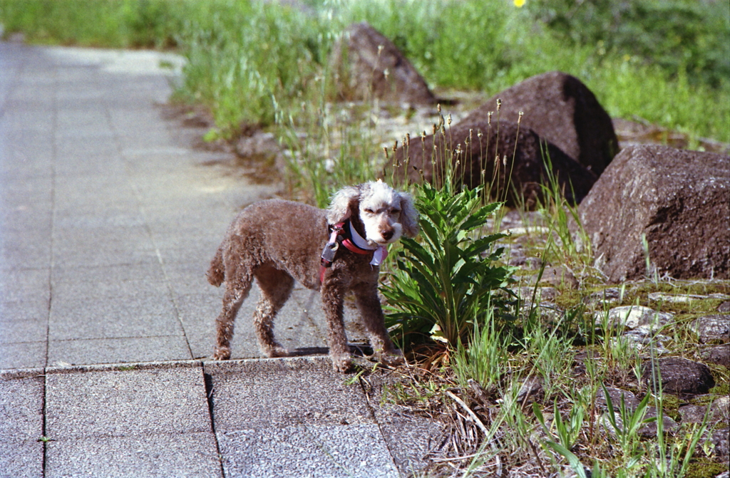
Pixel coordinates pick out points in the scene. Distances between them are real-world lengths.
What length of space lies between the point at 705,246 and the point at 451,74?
6.12 metres

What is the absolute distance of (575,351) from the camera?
3.24 meters

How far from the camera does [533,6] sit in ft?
39.9

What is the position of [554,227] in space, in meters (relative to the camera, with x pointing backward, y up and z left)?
(-4.55, 0.07, -1.15)

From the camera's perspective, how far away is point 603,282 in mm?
4496

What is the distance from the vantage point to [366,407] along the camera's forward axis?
3.27 metres

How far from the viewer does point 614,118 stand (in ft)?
28.0

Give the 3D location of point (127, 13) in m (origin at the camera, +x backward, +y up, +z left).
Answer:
(-16.28, 4.88, 5.13)

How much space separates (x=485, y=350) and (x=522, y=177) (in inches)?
113

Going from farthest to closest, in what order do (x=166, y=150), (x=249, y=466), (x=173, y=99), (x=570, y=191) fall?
(x=173, y=99)
(x=166, y=150)
(x=570, y=191)
(x=249, y=466)

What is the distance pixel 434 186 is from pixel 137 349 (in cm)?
172

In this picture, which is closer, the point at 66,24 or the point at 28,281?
the point at 28,281

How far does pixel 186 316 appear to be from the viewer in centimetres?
425

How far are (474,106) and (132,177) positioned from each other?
13.3ft

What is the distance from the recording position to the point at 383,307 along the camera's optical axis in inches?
155

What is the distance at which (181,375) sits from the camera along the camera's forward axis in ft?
11.3

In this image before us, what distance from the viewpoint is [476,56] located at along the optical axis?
392 inches

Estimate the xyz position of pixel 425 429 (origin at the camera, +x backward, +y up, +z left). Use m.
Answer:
(-3.12, -0.79, -0.25)

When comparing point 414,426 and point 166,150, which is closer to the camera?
point 414,426

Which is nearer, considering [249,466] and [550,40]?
[249,466]

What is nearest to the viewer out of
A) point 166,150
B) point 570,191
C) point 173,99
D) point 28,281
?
point 28,281

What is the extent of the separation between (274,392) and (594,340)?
58.6 inches

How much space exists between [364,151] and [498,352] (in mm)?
2364
